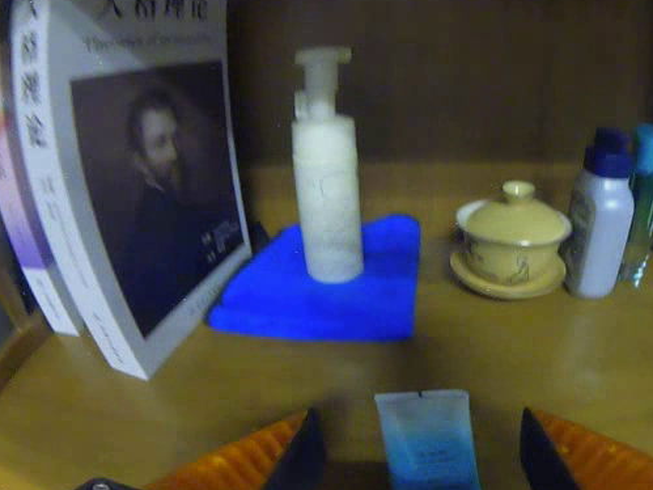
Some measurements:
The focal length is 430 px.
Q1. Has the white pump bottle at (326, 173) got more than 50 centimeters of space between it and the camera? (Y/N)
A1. N.

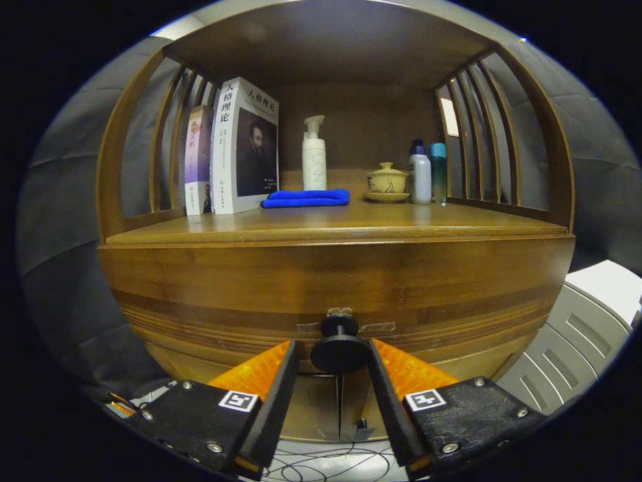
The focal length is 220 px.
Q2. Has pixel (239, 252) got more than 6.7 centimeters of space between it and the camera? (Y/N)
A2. Y.

